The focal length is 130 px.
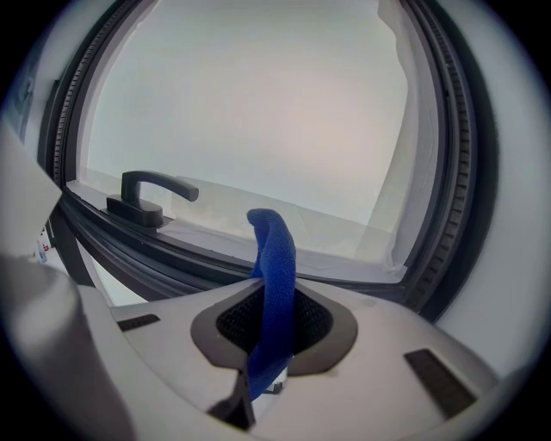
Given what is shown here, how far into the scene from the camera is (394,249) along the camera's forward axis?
14.8 cm

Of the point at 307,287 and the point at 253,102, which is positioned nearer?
the point at 307,287

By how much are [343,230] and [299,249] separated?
0.06m

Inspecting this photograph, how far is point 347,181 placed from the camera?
0.14 m

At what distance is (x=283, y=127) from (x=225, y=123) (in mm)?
65

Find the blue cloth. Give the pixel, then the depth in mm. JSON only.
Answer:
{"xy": [275, 251], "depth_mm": 90}

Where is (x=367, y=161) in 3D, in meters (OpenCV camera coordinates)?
(0.104, -0.064, 0.128)

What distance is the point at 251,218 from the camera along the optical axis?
113mm

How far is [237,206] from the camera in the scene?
14.8 centimetres

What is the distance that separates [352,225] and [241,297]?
0.15 metres

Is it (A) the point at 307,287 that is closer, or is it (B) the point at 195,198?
(A) the point at 307,287

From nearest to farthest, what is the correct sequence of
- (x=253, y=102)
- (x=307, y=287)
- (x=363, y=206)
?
(x=307, y=287) < (x=253, y=102) < (x=363, y=206)

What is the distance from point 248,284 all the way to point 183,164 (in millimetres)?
154

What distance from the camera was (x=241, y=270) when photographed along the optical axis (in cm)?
11.0

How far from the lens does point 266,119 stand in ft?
0.39

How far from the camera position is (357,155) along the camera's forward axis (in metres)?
0.13

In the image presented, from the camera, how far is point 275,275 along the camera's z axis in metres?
0.08

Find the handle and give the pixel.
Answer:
(131,189)

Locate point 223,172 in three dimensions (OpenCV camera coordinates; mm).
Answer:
(-61, -49, 136)
